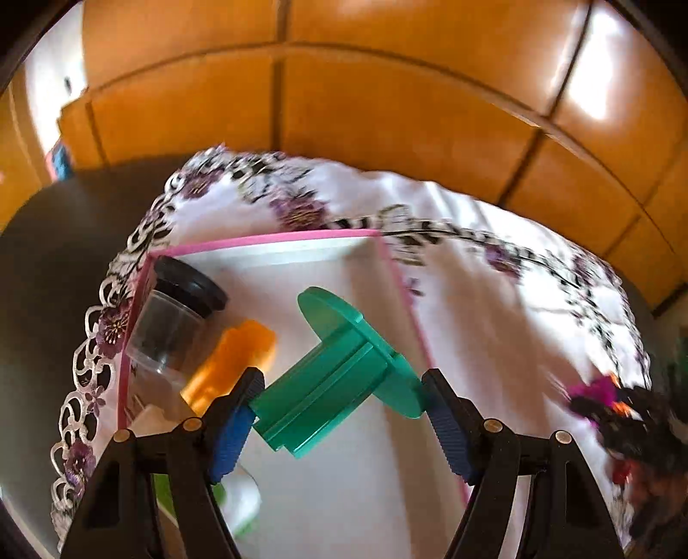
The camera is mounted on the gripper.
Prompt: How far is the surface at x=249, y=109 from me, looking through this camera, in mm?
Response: The camera is 282 millimeters from the surface at x=249, y=109.

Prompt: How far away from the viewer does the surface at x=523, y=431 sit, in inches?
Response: Maybe 6.2 inches.

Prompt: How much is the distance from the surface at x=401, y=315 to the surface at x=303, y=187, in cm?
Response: They're about 18.4 centimeters apart.

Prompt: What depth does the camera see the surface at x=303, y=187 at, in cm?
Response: Somewhere near 26.8 centimeters.

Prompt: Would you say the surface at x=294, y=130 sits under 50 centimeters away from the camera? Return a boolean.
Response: true

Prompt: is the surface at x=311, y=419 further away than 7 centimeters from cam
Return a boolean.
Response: true

